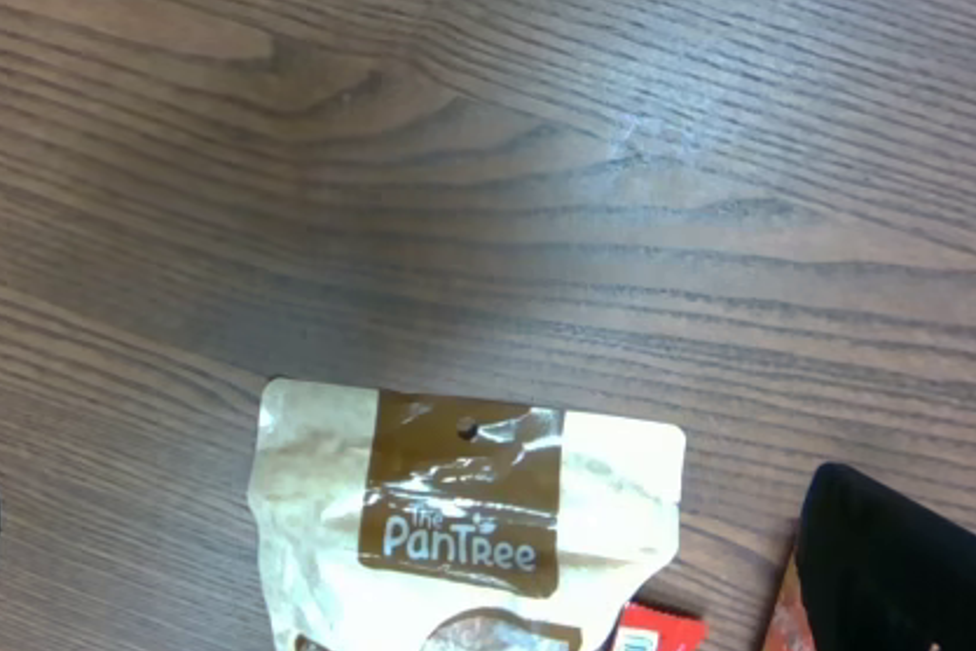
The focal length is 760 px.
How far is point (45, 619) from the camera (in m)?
0.322
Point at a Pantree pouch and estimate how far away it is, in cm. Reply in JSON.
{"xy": [466, 518], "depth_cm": 27.1}
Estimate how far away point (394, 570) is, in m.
0.269
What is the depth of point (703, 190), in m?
0.263
